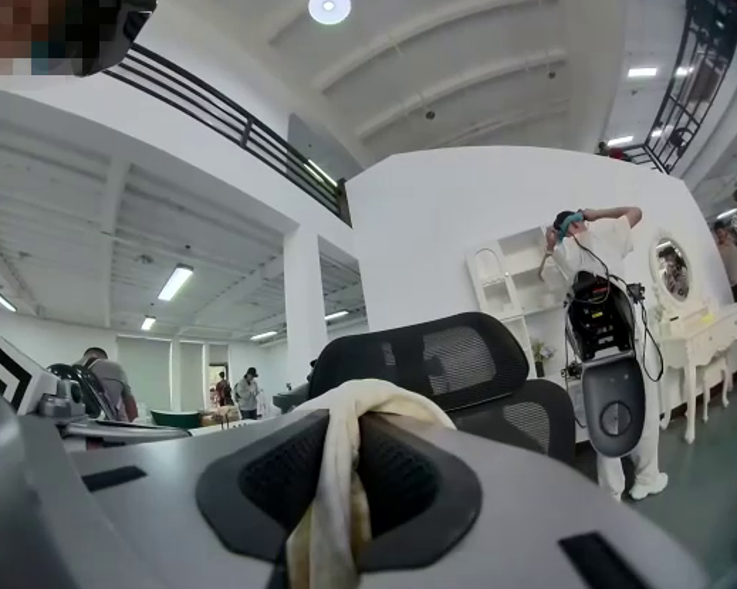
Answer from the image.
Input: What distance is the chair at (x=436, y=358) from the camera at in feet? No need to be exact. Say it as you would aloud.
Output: one foot
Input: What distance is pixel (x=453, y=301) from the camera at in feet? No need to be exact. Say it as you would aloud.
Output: six feet
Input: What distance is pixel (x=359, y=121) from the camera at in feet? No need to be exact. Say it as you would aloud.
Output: thirteen feet
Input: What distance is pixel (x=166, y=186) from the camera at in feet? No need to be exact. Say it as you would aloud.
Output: four feet
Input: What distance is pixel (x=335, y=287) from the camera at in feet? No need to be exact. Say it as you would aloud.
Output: twelve feet
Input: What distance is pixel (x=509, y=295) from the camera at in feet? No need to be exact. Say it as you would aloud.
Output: five feet
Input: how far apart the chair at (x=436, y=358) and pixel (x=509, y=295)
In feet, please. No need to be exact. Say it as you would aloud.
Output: five feet
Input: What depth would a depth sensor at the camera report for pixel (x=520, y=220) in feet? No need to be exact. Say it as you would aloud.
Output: six feet
